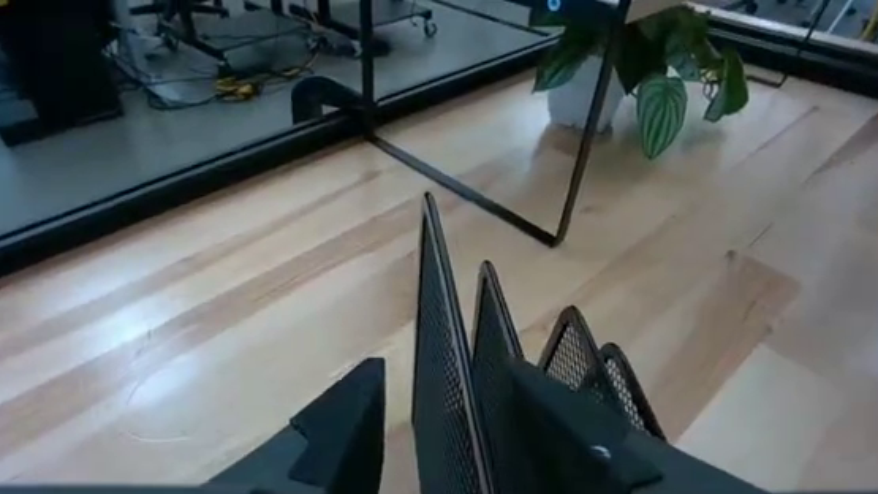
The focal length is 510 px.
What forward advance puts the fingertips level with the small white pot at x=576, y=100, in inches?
14.4 in
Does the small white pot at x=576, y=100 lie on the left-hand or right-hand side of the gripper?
Right
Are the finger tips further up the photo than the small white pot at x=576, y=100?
No
